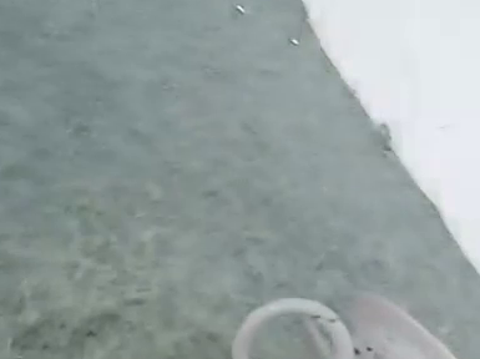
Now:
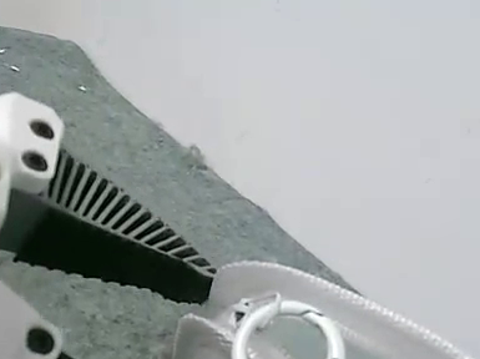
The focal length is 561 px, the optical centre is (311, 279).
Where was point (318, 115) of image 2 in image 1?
out of view
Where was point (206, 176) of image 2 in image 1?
[389, 159]
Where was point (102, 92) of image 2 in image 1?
[311, 49]
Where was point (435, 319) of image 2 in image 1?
out of view
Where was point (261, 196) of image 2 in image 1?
[437, 193]
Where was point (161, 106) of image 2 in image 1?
[363, 76]
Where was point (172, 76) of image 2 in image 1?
[384, 49]
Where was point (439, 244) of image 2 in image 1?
out of view
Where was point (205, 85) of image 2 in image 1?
[415, 66]
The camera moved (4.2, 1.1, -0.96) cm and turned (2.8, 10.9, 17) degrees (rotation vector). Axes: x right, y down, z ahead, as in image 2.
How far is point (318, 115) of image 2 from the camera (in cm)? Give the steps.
In image 1: out of view, so can't triangulate
Depth ~ 49.6 cm
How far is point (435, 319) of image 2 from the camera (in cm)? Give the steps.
In image 1: out of view, so can't triangulate
Depth ~ 49.2 cm
